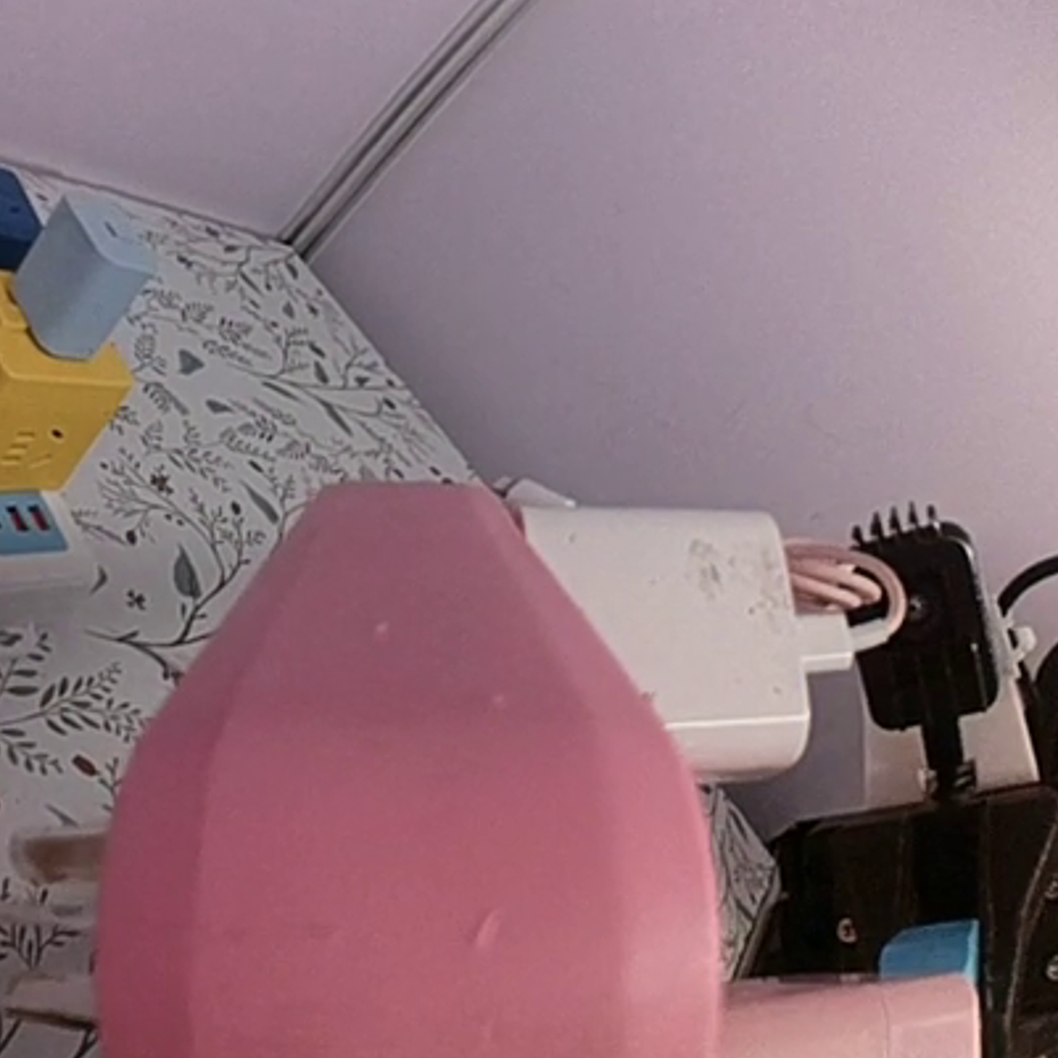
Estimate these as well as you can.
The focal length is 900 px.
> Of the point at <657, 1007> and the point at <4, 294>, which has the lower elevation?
point at <4, 294>
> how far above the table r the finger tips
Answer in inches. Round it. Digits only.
7
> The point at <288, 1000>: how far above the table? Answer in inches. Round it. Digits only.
8
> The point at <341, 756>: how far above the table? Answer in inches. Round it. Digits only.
9
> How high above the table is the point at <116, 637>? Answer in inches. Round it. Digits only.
0
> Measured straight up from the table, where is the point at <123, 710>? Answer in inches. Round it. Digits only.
0
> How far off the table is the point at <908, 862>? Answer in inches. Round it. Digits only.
8
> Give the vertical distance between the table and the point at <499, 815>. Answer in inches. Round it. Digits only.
9
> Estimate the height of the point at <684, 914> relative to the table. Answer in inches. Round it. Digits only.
9
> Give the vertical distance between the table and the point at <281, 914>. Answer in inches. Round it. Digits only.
8
